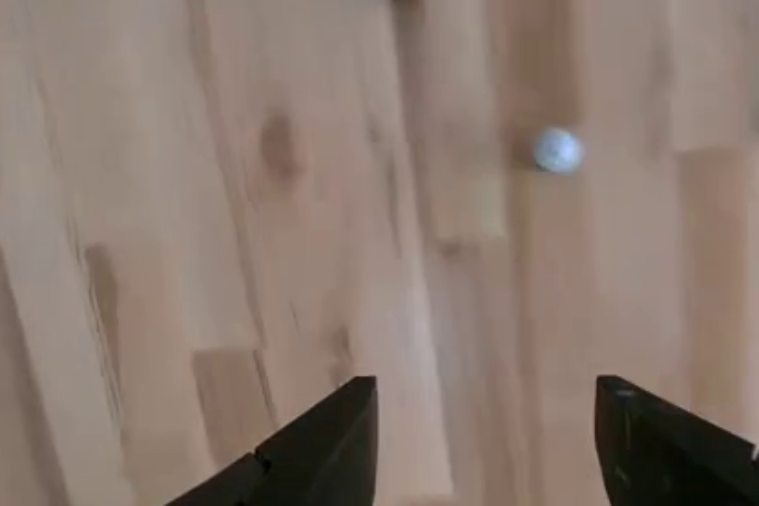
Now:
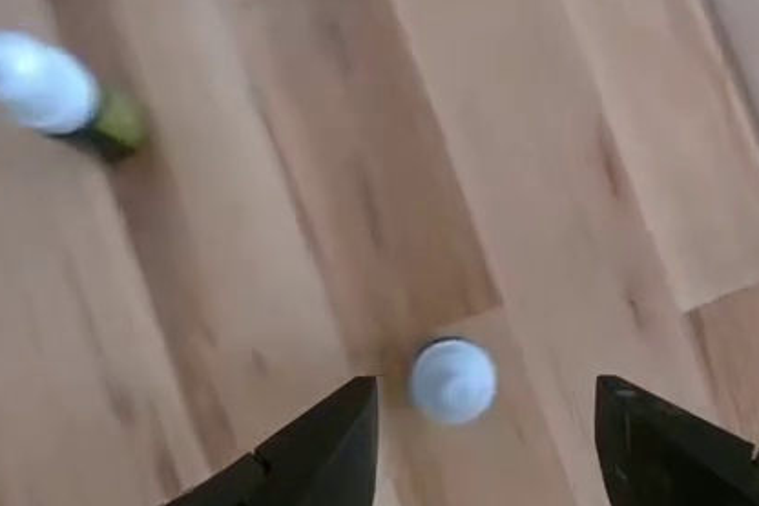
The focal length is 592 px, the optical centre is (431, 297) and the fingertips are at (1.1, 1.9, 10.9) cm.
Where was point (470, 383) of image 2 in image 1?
[566, 155]
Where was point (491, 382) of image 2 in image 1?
[578, 156]
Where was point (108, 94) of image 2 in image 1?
out of view
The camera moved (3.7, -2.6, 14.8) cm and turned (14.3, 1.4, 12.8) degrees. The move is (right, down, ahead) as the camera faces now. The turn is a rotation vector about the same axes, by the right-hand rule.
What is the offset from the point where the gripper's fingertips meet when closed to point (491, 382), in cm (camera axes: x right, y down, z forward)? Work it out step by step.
In image 1: (578, 156)
Lens distortion: small
Corrected for the turn = (578, 156) rotated by (-14.3, -1.4, -12.8) degrees = (541, 279)
Shift in y = 279 - 382 = -103 px
Pixels from centre = 279 - 297 = -18 px
Depth = (focal length * move down - pixels from centre * move ahead) / shift = (592 * (-2.6) - (-18) * 14.8) / (-103) = (-1539.2 - (-266.4)) / (-103) = -1272.8 / (-103) = 12.4 cm
Right of the camera = (x - centre x) * depth / focal length = (491 - 431) * 12.4 / 592 = 1.3 cm
Down from the camera = (y - centre y) * depth / focal length = (382 - 297) * 12.4 / 592 = 1.8 cm
Offset = (right, down, depth) - fingertips = (1.3, 1.8, 12.4) - (1.1, 1.9, 10.9) = (0.2, -0.1, 1.5) cm
Between the fingers? maybe
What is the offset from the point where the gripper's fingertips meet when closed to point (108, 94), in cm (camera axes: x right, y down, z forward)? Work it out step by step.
In image 1: out of view, so can't triangulate
Depth by eye ≈ 13.9 cm
Right of the camera = (x - centre x) * depth / focal length = (108 - 431) * 13.9 / 592 = -7.6 cm
Down from the camera = (y - centre y) * depth / focal length = (94 - 297) * 13.9 / 592 = -4.8 cm
Offset = (right, down, depth) - fingertips = (-7.6, -4.8, 13.9) - (1.1, 1.9, 10.9) = (-8.7, -6.7, 3.0) cm
Between the fingers? no
